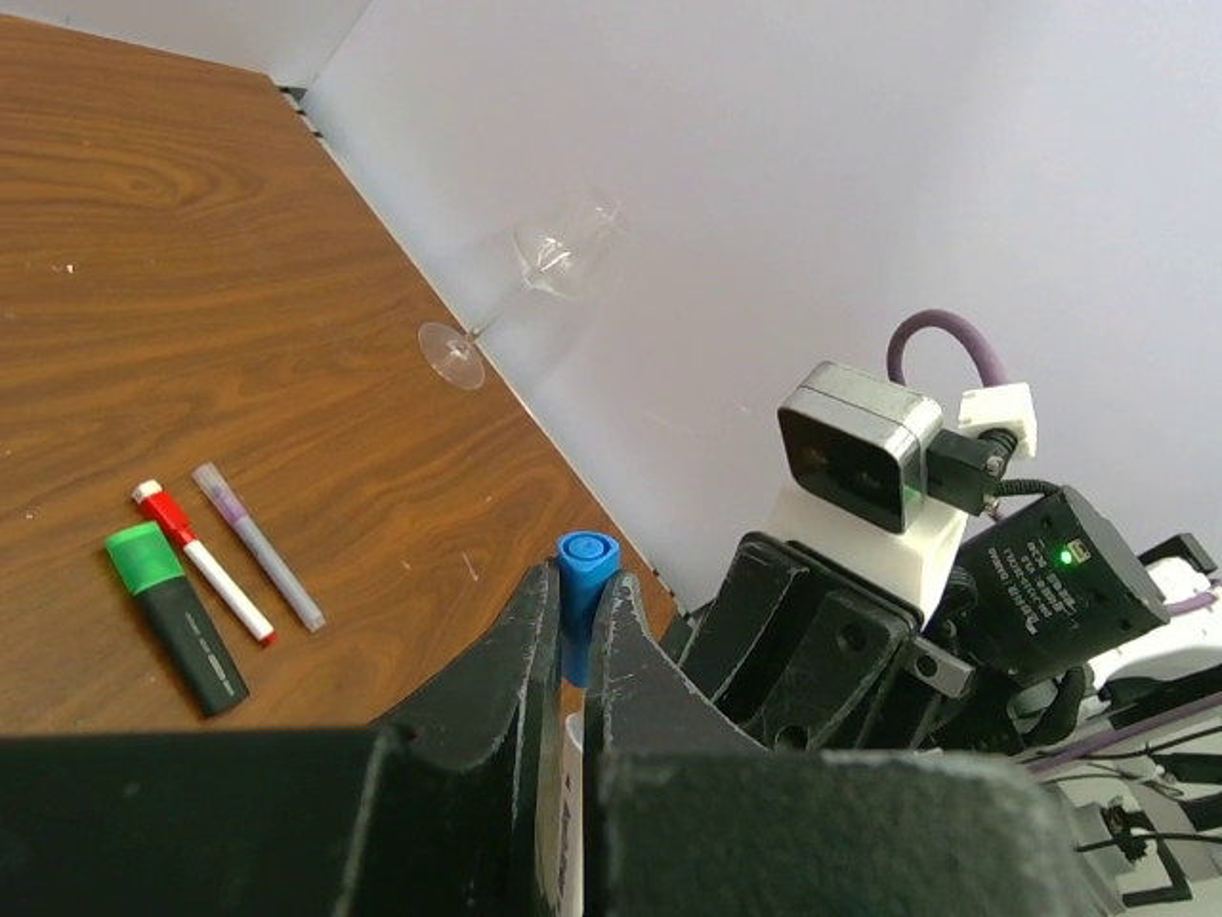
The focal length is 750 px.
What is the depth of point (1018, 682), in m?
0.274
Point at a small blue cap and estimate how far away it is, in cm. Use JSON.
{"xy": [587, 554], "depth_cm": 14.0}
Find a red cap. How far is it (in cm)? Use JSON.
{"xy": [159, 507], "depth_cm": 40.4}
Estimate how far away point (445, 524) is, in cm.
59.3
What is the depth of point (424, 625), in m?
0.518
